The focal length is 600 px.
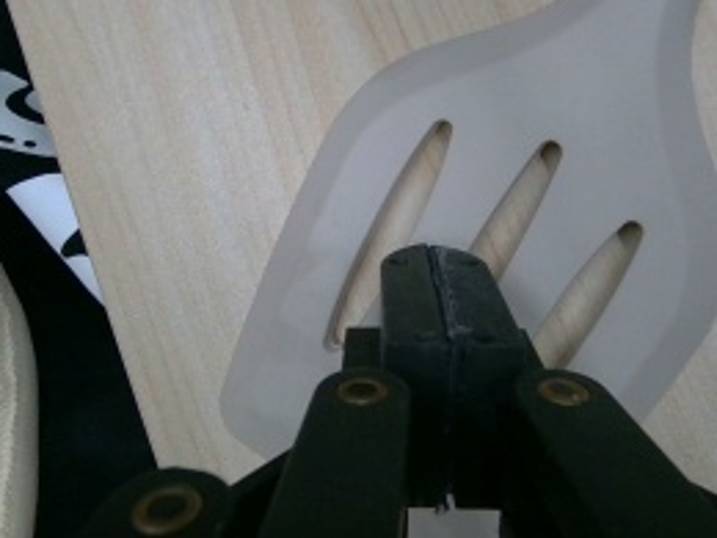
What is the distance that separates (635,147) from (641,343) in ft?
0.118

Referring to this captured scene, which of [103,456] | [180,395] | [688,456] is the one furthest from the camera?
[103,456]

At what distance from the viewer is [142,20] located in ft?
0.433

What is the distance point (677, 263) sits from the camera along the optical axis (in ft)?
0.348

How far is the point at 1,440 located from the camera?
146 millimetres

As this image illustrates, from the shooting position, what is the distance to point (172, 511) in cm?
5.6

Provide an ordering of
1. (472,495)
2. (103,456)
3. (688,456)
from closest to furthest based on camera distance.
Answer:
(472,495) < (688,456) < (103,456)

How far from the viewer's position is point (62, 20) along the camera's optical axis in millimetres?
136

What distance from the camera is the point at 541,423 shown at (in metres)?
0.065

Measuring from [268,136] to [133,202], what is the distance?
3.3 centimetres

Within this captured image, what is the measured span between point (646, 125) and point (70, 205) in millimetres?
125

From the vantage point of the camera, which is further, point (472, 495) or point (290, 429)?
point (290, 429)

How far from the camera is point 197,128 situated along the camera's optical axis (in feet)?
0.418

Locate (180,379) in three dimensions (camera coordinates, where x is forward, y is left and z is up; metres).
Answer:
(0.124, 0.036, -0.023)

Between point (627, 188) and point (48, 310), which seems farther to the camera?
point (48, 310)

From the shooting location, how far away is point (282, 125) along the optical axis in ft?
0.404

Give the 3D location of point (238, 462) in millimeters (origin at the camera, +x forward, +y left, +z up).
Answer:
(121, 24, -38)

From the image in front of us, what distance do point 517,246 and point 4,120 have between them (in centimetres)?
12.6

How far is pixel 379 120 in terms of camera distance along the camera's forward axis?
11.9 cm

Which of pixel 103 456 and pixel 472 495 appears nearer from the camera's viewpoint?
pixel 472 495

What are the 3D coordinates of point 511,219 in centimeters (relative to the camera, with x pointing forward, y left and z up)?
(11.3, -2.9, 0.9)

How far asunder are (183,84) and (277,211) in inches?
1.40

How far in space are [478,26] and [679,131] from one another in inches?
1.69
